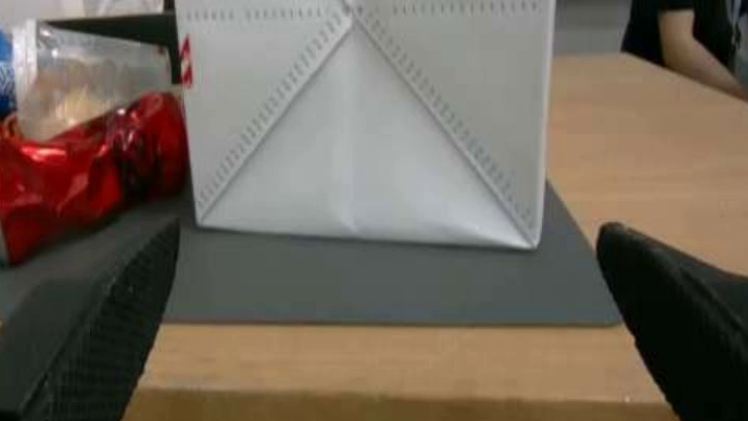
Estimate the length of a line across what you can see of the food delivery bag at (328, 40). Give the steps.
Actual span ≈ 19.2 cm
Opposite edges: (179, 40), (551, 40)
Span in the image = 551 − 179 = 372 px
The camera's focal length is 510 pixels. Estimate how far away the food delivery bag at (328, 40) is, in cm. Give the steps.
Distance from the camera = focal length × actual span / span in the image = 510 × 19.2 / 372 = 26.3 cm
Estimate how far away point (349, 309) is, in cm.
21.6
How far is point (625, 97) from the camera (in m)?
0.497
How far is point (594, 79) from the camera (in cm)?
57.9
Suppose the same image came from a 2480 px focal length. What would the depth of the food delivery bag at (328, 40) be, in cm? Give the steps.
Distance from the camera = focal length × actual span / span in the image = 2480 × 19.2 / 372 = 128.0 cm
